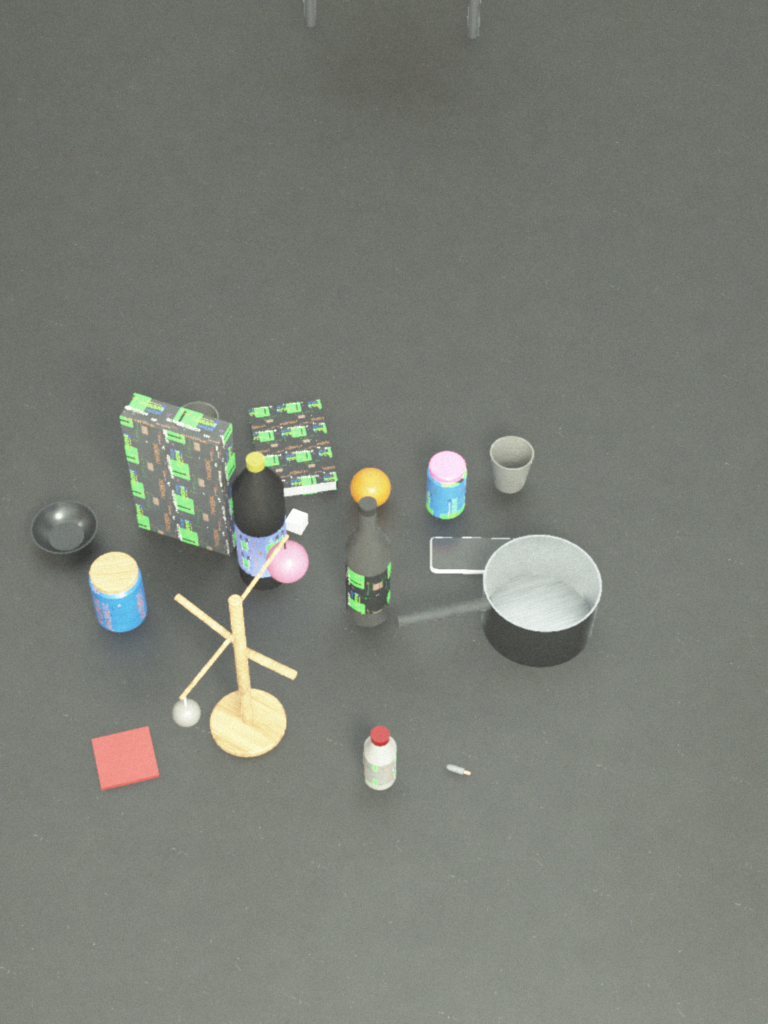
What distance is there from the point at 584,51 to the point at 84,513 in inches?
66.66

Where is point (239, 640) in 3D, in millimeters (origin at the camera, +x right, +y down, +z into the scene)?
(-222, 198, 2636)

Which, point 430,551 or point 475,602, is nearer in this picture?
point 475,602

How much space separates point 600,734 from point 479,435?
672mm

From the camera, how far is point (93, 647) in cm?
294.5

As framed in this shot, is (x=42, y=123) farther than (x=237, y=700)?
Yes

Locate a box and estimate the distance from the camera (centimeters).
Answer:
(181, 472), 292.0 centimeters

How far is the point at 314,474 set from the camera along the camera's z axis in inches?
123.88

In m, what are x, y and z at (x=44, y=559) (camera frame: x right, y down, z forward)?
(-0.605, 0.085, 3.058)

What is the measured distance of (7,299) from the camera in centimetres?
345.1

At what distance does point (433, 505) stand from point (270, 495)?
382 mm

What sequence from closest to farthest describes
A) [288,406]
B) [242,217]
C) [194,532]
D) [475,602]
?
[475,602] → [194,532] → [288,406] → [242,217]

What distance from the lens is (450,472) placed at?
3036 mm

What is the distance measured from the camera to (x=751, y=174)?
3697mm

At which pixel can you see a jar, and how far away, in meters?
(446, 485), 3.041 meters

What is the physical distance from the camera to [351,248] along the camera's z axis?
3.549 metres

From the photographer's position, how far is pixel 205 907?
2655 millimetres

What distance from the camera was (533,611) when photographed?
2.993 metres

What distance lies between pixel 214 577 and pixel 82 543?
25.0cm
